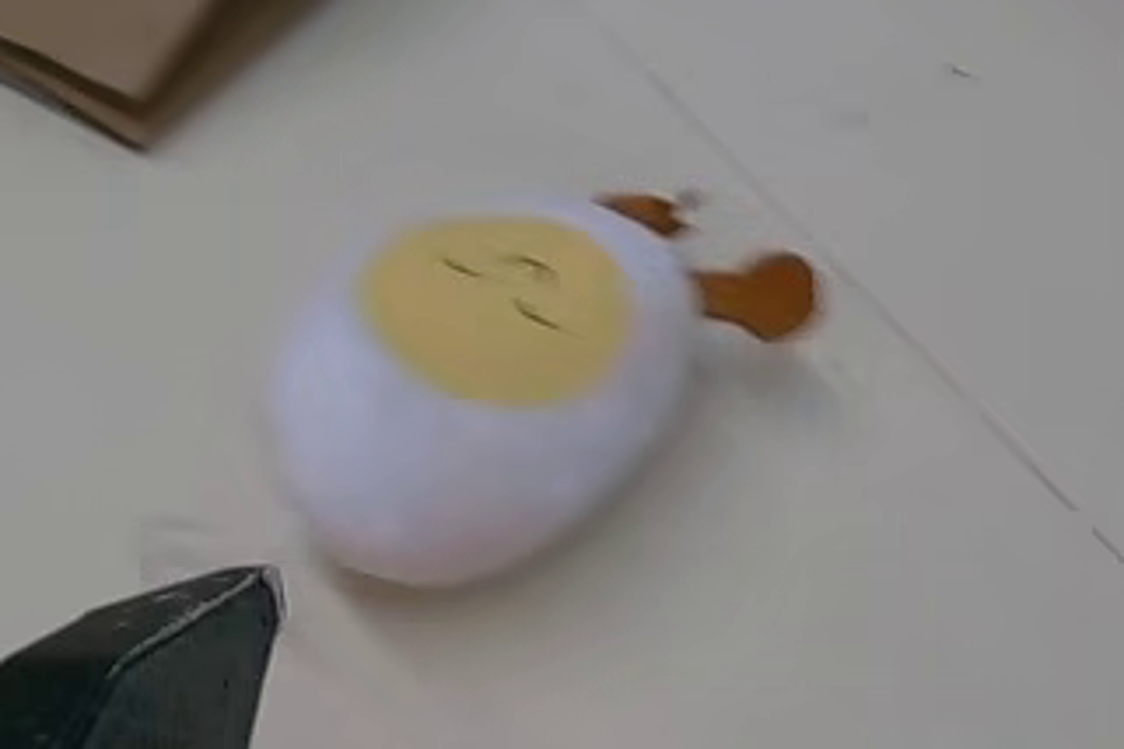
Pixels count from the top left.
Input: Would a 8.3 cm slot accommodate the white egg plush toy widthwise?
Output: yes
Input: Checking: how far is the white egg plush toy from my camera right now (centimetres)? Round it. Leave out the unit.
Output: 23
